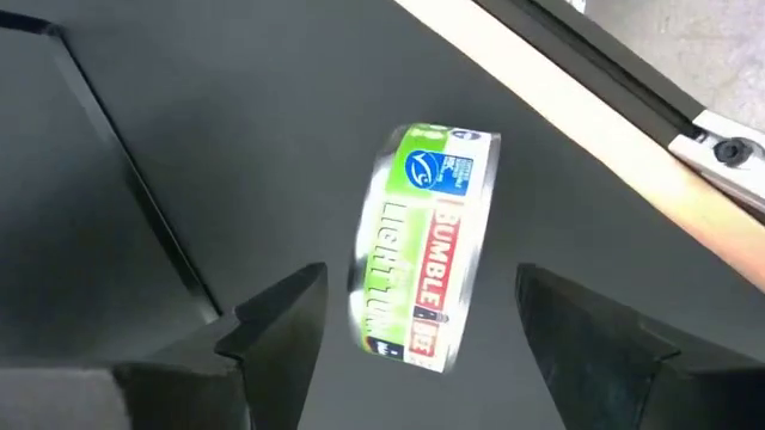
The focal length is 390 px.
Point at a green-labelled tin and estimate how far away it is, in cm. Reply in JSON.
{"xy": [424, 244], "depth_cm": 10.5}
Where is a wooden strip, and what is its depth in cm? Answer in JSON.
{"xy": [622, 131], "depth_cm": 16.1}
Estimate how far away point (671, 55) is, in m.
0.152
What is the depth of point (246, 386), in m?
0.060
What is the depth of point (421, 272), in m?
0.106
